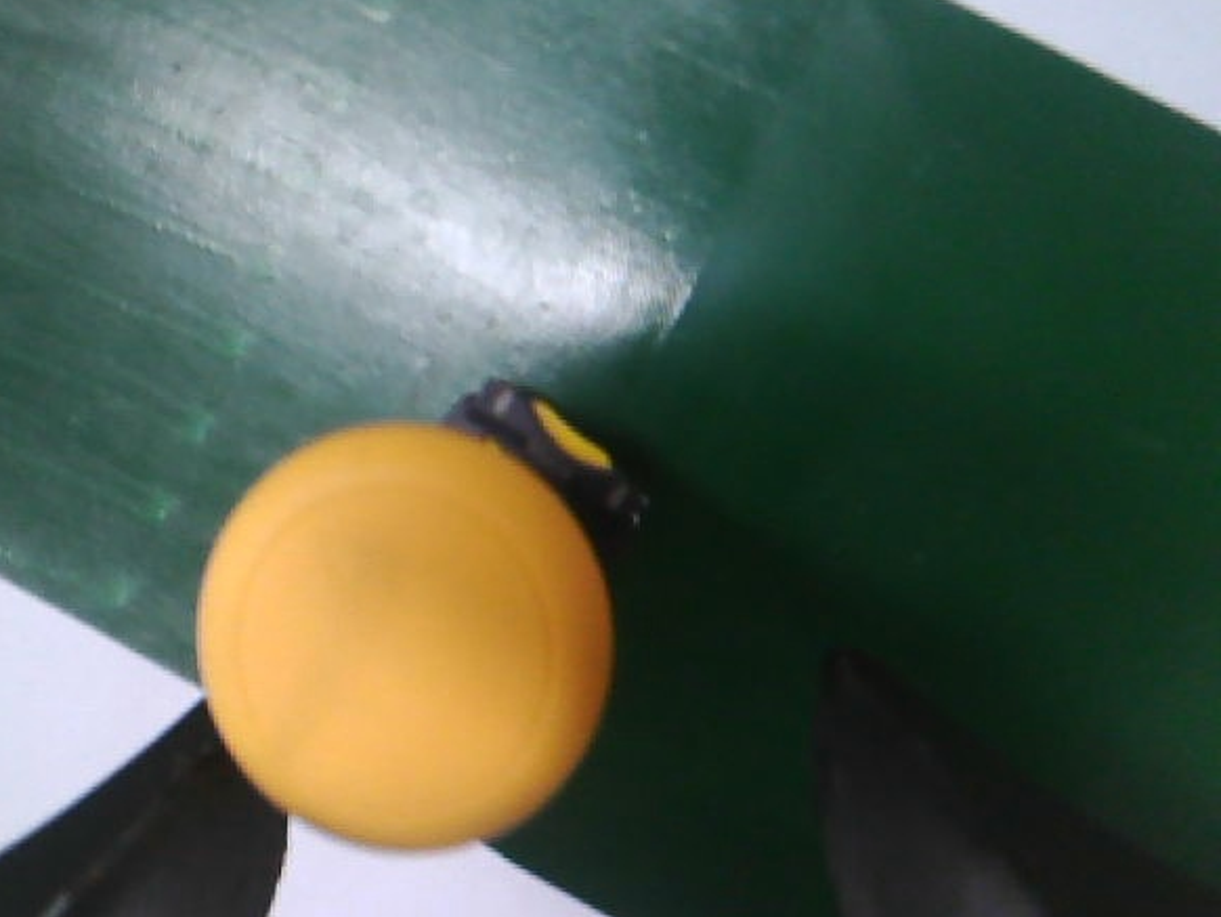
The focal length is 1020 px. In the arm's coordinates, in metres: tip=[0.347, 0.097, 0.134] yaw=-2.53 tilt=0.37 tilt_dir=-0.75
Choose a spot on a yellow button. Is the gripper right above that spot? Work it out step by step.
Yellow button: pixel (408, 649)
Spot straight below the gripper: (562, 737)
Gap right in the picture ≈ -0.008 m
Gap up in the picture ≈ 0.018 m
Picture right, in the arm's axes = (cos(yaw), sin(yaw)) = (cos(-2.53), sin(-2.53)) = (-0.819, -0.574)
Picture up, in the arm's axes = (-sin(yaw), cos(yaw)) = (0.574, -0.819)
Move = gap right × picture right + gap up × picture up = -0.008 × (-0.819, -0.574) + 0.018 × (0.574, -0.819) = (0.017, -0.010) m
Goal = tip + move = (0.347, 0.097) + (0.017, -0.010) = (0.364, 0.087) m
Length of the move = √(0.017² + (-0.010)²) = 0.01972 m
Lined up (within 0.02 m)? 0.01972 < 0.02, so yes
